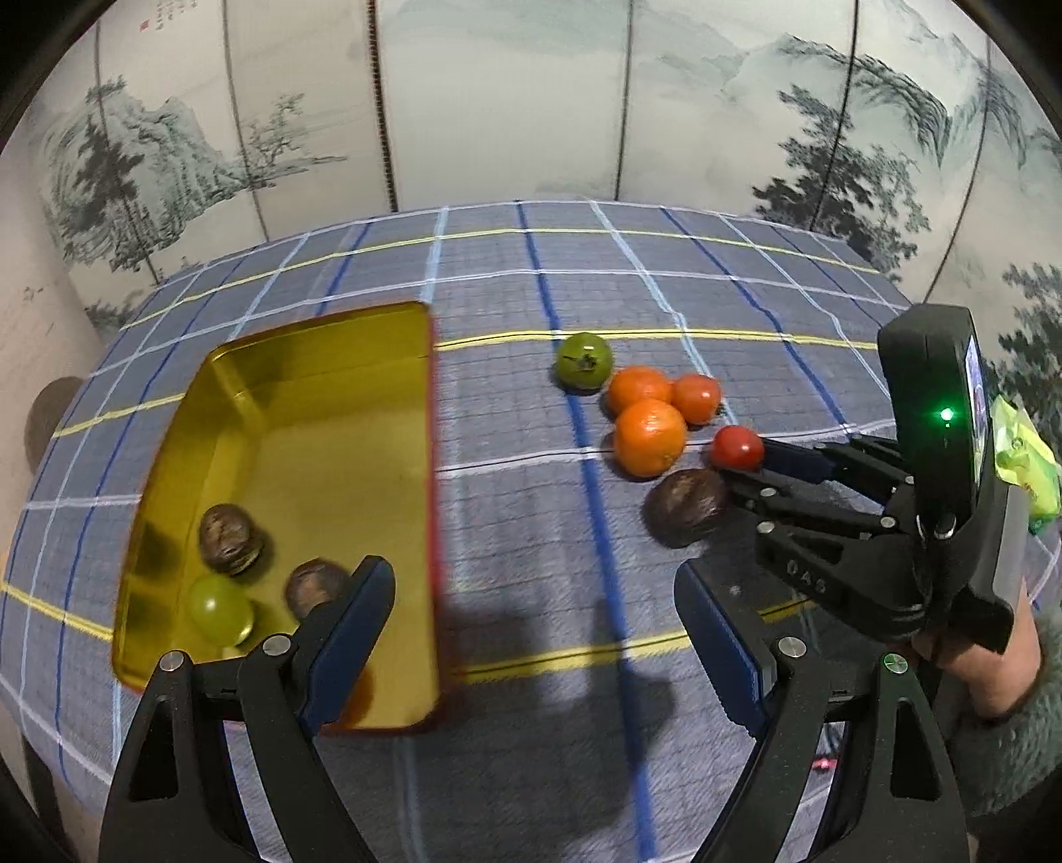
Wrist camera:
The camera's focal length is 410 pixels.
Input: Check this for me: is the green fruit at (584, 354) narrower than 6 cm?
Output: yes
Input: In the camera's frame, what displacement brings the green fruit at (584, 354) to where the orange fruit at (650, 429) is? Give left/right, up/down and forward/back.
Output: right: 2.7 cm, then down: 4.7 cm, then back: 4.2 cm
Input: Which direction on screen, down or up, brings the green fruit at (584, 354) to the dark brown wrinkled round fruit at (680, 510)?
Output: down
